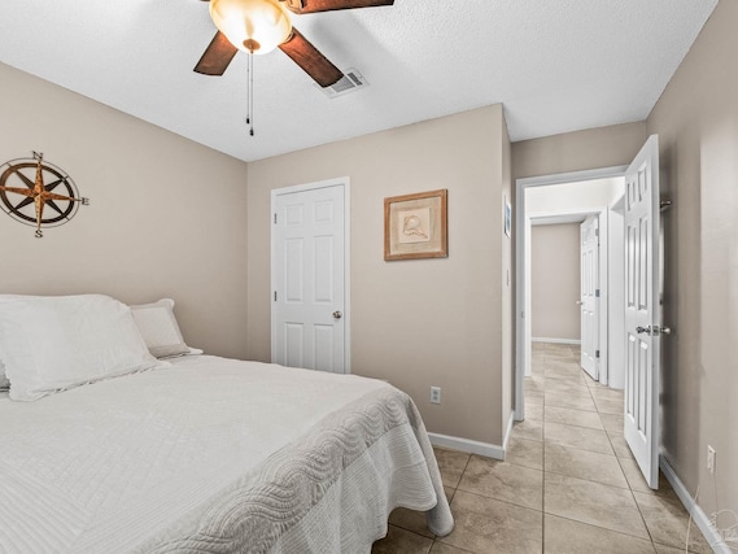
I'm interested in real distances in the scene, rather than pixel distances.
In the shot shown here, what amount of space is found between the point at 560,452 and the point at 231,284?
304 centimetres

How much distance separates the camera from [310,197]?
10.7 ft

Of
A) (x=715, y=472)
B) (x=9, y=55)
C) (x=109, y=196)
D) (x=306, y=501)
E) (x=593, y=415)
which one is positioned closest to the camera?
(x=306, y=501)

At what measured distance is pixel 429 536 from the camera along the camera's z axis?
1.68 m

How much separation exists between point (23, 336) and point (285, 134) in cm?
217

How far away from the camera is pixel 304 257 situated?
3305 mm

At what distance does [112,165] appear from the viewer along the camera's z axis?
2.50m

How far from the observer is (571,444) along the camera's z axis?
8.59 ft

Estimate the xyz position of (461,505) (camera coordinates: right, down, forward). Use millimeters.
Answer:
(491, 1221, 1915)

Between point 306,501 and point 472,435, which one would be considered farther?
point 472,435

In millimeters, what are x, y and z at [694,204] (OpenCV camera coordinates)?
(1678, -375, 1860)

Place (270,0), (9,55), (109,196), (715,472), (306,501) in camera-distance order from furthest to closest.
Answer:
(109,196) > (9,55) > (715,472) > (270,0) > (306,501)

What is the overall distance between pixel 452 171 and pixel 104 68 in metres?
2.26

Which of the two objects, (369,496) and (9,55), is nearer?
(369,496)

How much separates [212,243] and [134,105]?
3.90 ft

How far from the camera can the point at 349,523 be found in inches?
48.2

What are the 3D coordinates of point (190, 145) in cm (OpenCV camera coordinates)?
(-154, -113, 305)

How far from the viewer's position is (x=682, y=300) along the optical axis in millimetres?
1971

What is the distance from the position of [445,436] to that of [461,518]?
0.83m

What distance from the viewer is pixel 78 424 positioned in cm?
122

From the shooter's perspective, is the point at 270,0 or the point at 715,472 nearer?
the point at 270,0

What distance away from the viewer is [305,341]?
3289mm

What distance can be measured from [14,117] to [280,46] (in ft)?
5.71
